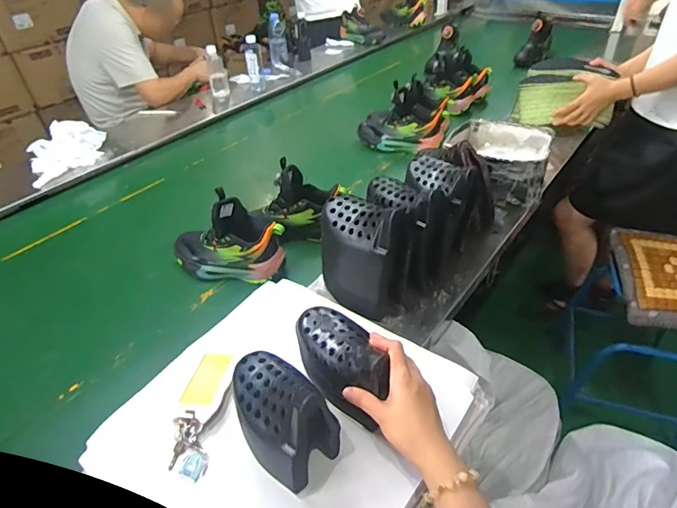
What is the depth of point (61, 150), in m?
1.166
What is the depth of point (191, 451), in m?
0.540
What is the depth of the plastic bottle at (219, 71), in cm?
156.3
